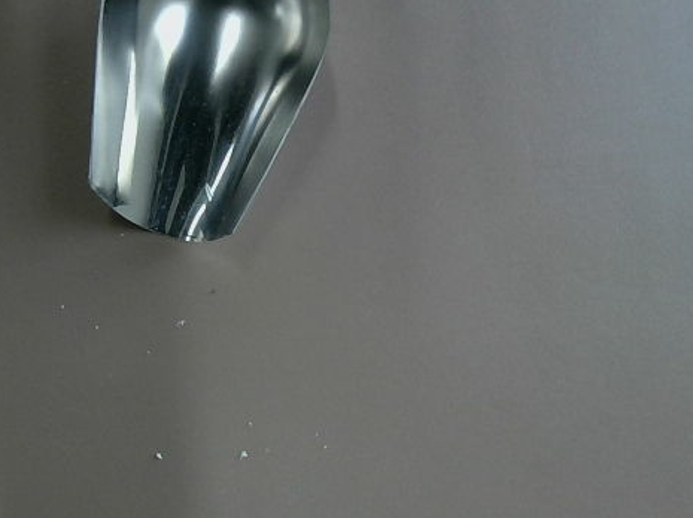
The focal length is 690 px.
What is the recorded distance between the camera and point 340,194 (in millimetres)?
328

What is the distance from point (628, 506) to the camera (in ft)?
1.126

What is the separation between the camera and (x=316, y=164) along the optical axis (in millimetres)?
327

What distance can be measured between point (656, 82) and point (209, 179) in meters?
0.220

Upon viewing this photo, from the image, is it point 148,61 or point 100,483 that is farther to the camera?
point 100,483

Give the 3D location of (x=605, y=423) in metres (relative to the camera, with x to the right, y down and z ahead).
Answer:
(0.123, 0.078, 0.341)

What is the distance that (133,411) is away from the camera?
0.323 meters

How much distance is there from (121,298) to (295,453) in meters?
0.110

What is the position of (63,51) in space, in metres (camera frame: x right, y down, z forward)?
(-0.135, -0.099, 0.316)

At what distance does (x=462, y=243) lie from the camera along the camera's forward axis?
1.094ft

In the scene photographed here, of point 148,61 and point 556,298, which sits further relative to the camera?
point 556,298

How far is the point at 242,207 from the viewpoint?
0.996 ft

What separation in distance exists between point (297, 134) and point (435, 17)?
0.289 feet

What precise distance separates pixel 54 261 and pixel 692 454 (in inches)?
12.49

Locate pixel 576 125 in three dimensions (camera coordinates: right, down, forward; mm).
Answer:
(110, -65, 336)

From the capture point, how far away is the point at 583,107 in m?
0.337

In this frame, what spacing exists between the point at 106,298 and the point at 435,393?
16.2 centimetres

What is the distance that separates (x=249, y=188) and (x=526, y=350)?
0.153 m

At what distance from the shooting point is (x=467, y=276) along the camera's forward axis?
334 mm

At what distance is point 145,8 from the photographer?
28.5 cm
